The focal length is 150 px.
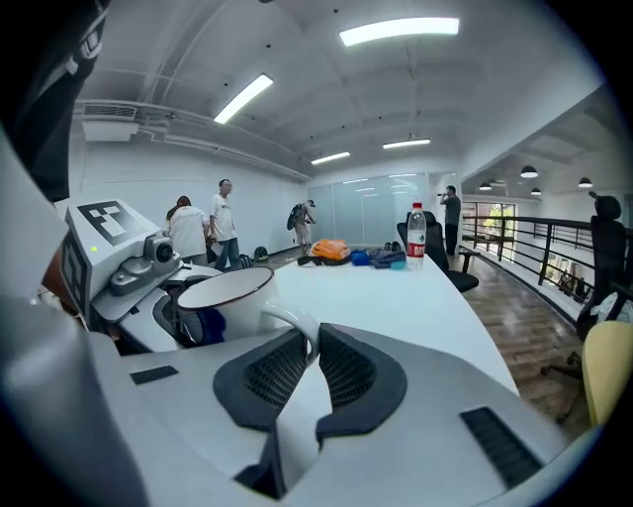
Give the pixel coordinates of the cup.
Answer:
[223, 298]

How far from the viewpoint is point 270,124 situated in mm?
3220

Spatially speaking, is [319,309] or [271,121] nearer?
[319,309]

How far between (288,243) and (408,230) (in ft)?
16.073

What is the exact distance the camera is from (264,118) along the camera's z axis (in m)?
2.948

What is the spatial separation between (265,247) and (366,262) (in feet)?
13.828

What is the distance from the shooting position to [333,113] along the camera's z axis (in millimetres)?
3006

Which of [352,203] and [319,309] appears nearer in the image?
[319,309]

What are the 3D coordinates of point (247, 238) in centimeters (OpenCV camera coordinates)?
(-180.3, -35.1, 391.1)

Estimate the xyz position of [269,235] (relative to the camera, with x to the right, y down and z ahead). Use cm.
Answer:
(-136.5, -49.0, 453.7)

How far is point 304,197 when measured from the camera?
5.786 m

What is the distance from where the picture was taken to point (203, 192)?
281.0 centimetres

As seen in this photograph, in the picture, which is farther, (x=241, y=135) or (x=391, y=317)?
(x=241, y=135)

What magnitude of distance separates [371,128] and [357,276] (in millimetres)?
4939

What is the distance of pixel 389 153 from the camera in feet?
13.349

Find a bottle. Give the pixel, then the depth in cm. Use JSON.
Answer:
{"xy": [415, 237], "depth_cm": 45.3}

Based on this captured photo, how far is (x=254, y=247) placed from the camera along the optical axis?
4.123m

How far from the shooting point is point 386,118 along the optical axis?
3.000 m

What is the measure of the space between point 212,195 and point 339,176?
411.1cm
